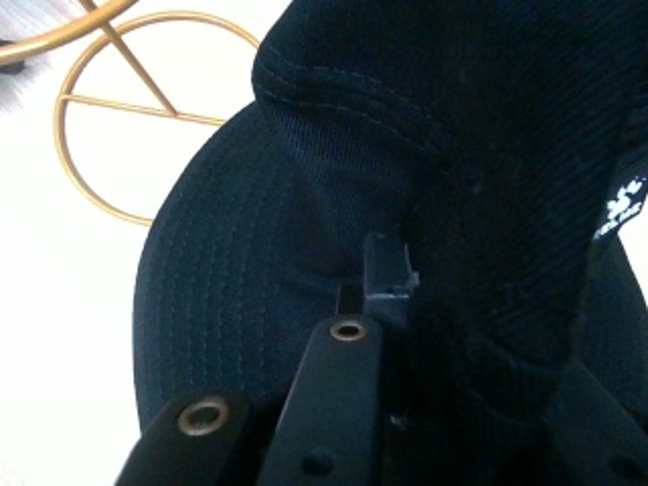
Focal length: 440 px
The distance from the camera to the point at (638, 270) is 11.4 inches.
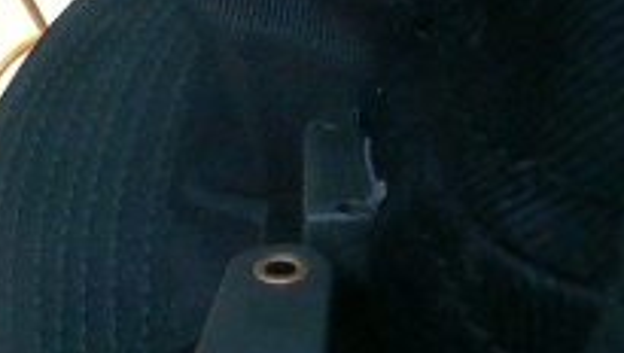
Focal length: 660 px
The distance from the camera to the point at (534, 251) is 2.3 inches.
